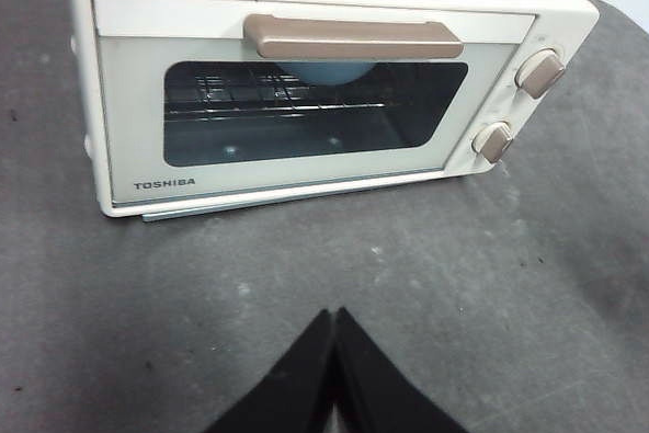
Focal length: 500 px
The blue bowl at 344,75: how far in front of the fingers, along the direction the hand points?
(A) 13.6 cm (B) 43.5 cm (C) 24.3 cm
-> C
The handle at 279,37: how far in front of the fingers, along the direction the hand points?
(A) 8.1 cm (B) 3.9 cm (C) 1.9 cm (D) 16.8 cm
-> D
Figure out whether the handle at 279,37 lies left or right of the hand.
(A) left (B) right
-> A
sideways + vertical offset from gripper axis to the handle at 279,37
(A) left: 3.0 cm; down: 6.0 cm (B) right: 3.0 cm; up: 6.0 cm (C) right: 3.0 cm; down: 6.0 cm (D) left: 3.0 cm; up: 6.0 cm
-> D
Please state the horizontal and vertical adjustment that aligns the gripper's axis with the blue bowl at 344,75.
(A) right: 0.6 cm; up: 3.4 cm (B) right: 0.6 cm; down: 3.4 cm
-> A
